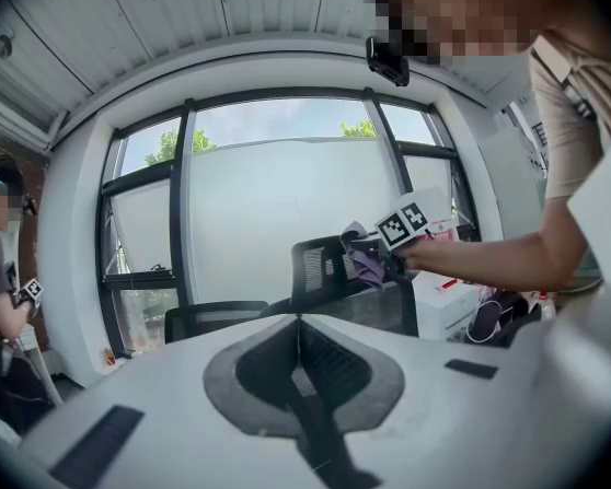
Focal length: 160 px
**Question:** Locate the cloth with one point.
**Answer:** [367, 266]

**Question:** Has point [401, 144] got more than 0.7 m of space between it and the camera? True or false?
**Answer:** True

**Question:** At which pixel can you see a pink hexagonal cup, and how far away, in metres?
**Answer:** I can't spot any pink hexagonal cup.

